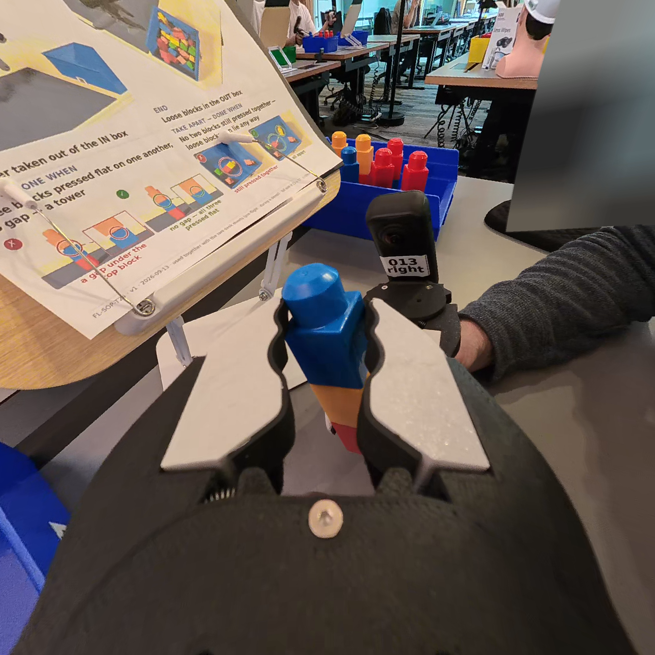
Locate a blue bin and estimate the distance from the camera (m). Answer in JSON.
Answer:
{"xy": [341, 214], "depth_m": 0.496}

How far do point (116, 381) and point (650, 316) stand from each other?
64.3 centimetres

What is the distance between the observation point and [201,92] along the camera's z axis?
0.740 feet

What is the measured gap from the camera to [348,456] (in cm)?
27.0

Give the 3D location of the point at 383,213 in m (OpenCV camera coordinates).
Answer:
(0.041, -0.084, 0.201)

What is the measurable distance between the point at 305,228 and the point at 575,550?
0.563m

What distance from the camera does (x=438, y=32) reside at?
4.028m

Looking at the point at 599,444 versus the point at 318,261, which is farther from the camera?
the point at 318,261

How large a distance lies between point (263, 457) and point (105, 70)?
27.3 cm

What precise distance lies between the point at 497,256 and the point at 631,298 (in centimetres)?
19.1

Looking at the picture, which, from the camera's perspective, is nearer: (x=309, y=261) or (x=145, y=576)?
(x=145, y=576)

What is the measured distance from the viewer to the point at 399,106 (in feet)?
13.704

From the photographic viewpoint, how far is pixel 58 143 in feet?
0.541

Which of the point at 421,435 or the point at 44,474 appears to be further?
the point at 44,474

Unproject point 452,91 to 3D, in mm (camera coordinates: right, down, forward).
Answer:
(689, -1302, 1519)

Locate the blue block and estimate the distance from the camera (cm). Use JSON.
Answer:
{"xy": [326, 340], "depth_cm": 12.1}

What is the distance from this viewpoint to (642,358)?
1.083 ft

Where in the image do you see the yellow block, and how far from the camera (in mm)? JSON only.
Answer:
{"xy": [340, 400], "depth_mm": 151}

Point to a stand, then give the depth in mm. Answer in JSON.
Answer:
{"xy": [142, 159], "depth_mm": 190}

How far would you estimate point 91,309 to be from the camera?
148 mm

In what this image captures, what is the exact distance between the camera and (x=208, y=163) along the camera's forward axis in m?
0.218
